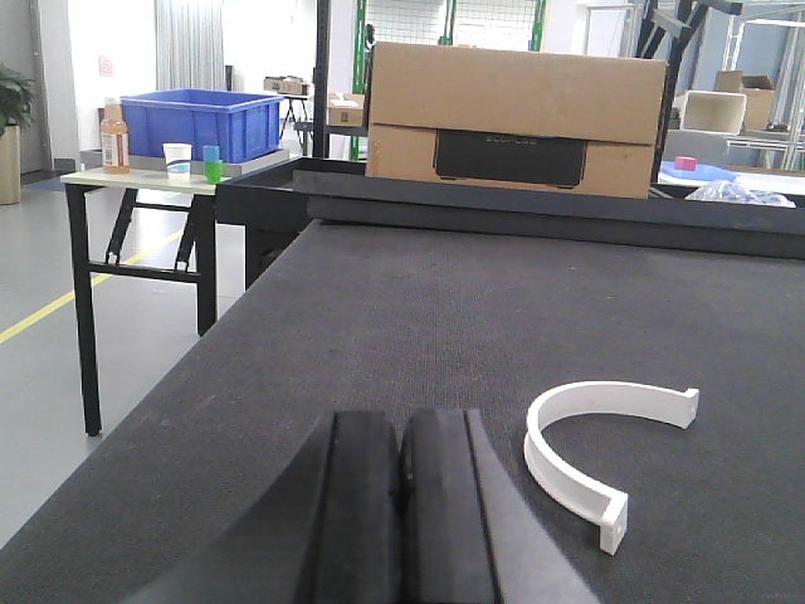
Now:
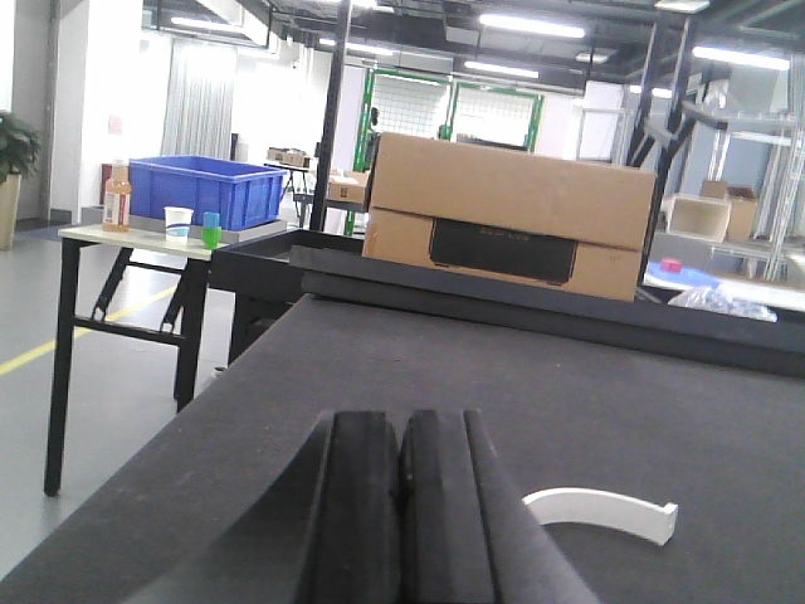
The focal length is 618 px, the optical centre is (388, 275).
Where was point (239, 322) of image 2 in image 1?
[251, 255]
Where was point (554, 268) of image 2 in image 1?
[563, 171]
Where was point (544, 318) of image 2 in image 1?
[556, 224]
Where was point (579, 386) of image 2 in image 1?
[594, 287]
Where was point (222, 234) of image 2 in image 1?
[223, 168]
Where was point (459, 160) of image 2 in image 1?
[458, 65]
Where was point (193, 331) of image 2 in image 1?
[207, 268]
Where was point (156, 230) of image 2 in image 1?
[158, 169]
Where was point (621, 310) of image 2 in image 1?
[636, 208]
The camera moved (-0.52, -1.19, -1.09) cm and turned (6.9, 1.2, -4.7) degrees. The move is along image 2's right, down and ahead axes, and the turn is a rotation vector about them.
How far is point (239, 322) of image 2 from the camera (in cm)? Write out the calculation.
In image 1: (251, 255)
Lens distortion: small
With the camera's turn undone = (251, 255) rotated by (-6.9, -1.2, 4.7) degrees = (236, 318)
Parallax in y = 318 - 322 = -4 px, too small to triangulate
Depth ≈ 153.2 cm
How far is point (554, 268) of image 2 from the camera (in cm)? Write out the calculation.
In image 1: (563, 171)
Lens distortion: small
With the camera's turn undone = (563, 171) rotated by (-6.9, -1.2, 4.7) degrees = (552, 261)
Parallax in y = 261 - 268 = -7 px, too small to triangulate
Depth ≈ 102.9 cm
